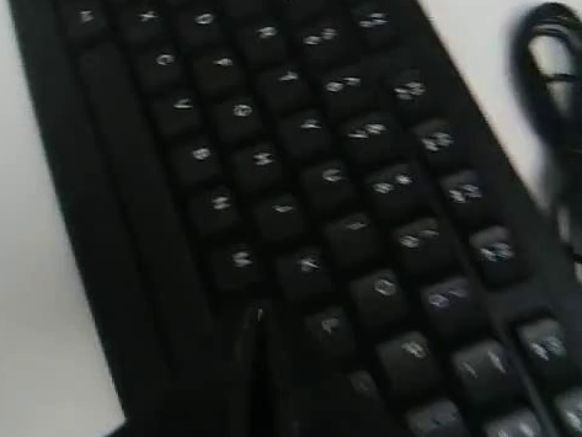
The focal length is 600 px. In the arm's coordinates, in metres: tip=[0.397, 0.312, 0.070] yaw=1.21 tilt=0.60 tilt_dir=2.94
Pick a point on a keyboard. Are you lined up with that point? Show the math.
Keyboard: at (265, 147)
Where the gripper would land if lowered straight down: (274, 369)
Error right in the picture: about -0.004 m
Error up in the picture: about 0.071 m
Picture right, in the arm's axes = (cos(yaw), sin(yaw)) = (cos(1.21), sin(1.21)) = (0.353, 0.936)
Picture up, in the arm's axes = (-sin(yaw), cos(yaw)) = (-0.936, 0.353)
Move = error right * picture right + error up * picture up = -0.004 * (0.353, 0.936) + 0.071 * (-0.936, 0.353) = (-0.068, 0.021) m
Goal = tip + move = (0.397, 0.312) + (-0.068, 0.021) = (0.329, 0.333) m
Length of the move = sqrt((-0.068)^2 + 0.021^2) = 0.071 m
Lined up (within 0.02 m)? 0.071 >= 0.02, so no
